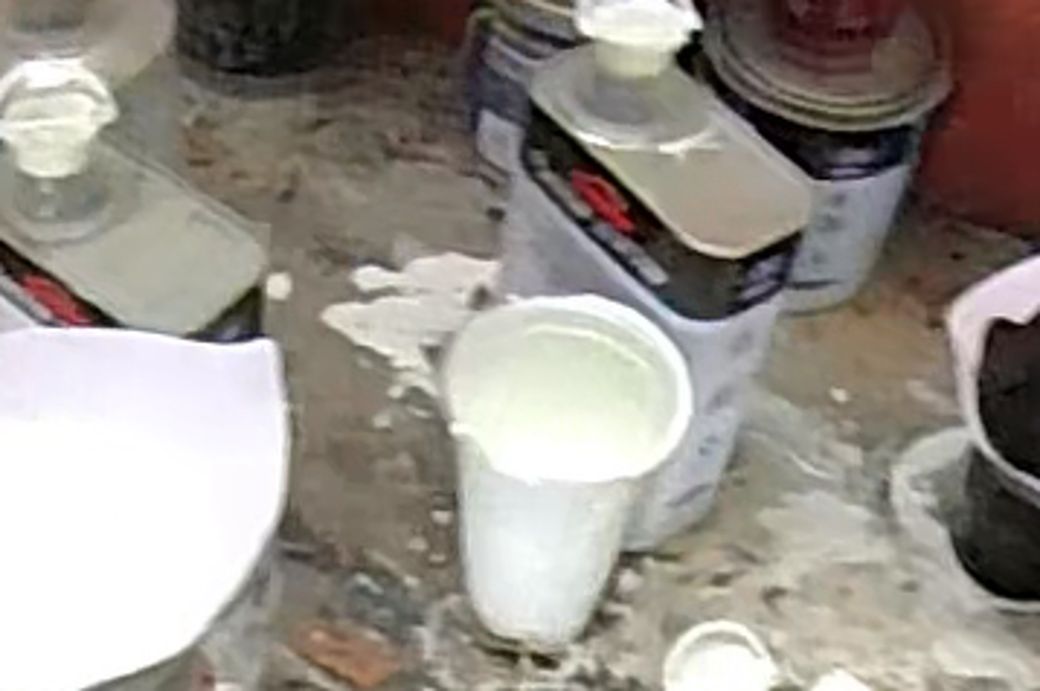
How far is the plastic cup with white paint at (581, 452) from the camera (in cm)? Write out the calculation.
Opposite edges: (564, 296), (564, 648)
Actual span ≈ 13.4 cm
Span in pixels = 648 - 296 = 352 px
Focal length ≈ 1680 px
Distance = focal length × actual span / span in pixels = 1680 × 13.4 / 352 = 64.0 cm
